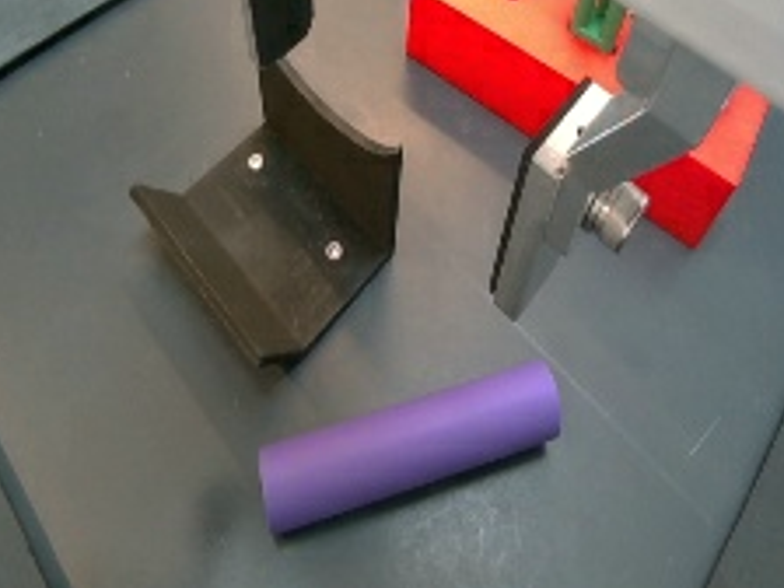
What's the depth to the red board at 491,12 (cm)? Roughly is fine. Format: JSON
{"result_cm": 37}
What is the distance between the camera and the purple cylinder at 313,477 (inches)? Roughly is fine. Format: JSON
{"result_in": 10}
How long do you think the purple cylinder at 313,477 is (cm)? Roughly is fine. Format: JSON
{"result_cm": 15}
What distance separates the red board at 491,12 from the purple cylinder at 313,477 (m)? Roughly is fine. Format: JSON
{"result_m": 0.26}
